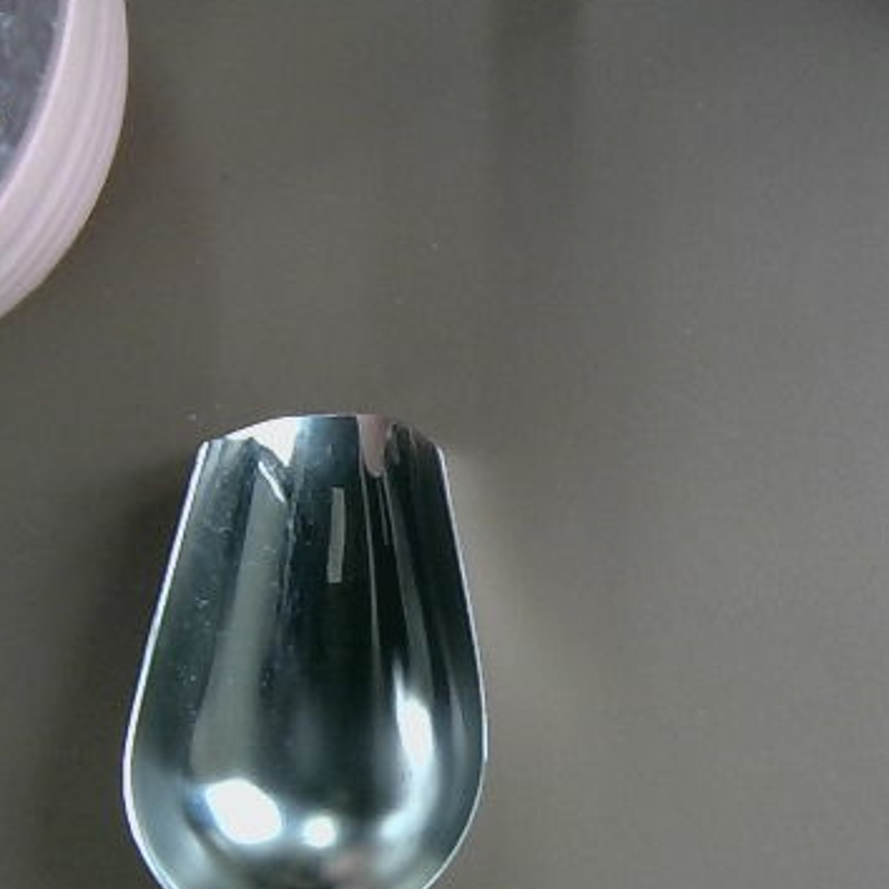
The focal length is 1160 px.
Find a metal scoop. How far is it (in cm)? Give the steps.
Position in the image: (307, 709)
Endpoints: (126, 791), (478, 791)
Span in pixels = 478 - 126 = 352 px
True span ~ 9.4 cm
Distance from the camera = focal length * true span / span in pixels = 1160 * 9.4 / 352 = 31.0 cm
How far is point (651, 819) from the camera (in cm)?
34.7
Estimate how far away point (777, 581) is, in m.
0.346
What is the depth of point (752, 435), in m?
0.345
